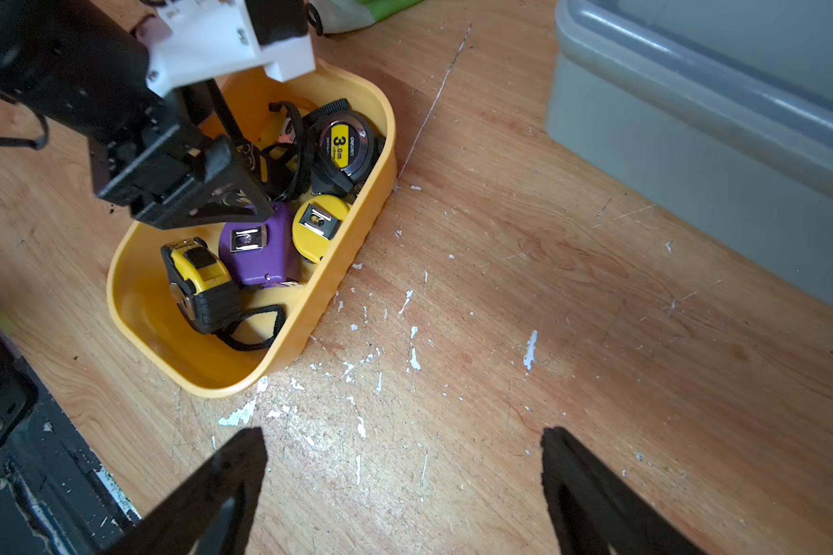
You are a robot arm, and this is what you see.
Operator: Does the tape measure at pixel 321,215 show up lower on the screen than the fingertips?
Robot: no
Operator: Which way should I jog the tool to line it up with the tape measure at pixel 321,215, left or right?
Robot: left
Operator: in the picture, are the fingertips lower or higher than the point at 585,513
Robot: higher
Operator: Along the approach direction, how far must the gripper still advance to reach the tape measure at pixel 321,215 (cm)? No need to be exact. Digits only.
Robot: 19
